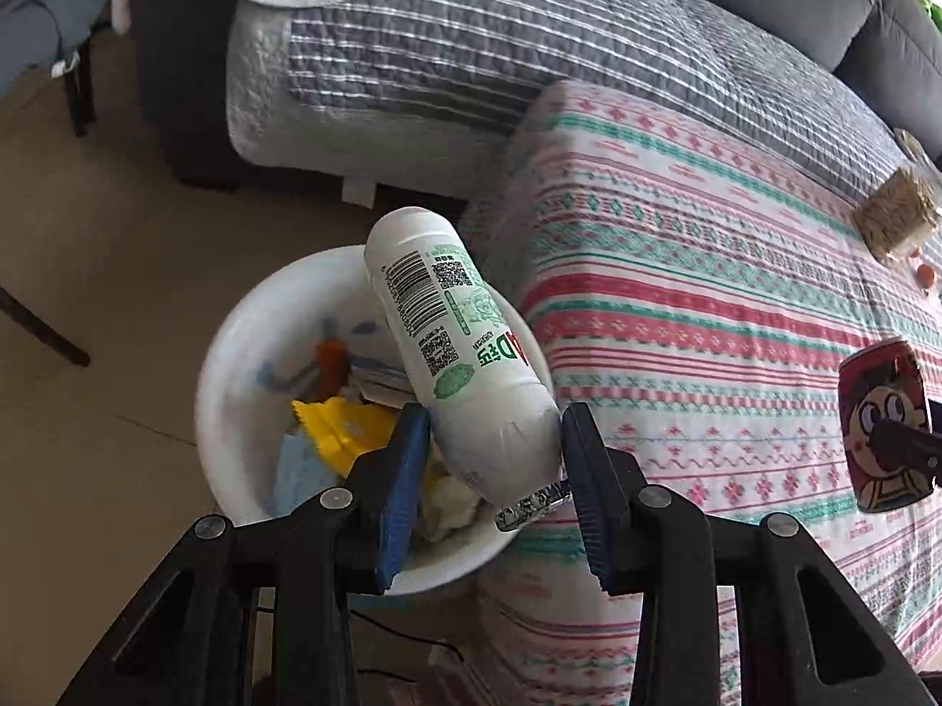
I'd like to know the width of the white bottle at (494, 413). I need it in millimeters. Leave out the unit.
31
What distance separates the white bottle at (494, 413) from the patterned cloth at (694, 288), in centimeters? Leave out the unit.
21.8
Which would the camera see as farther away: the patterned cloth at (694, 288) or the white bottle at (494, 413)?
patterned cloth
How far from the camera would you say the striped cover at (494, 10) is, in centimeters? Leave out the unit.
35.3
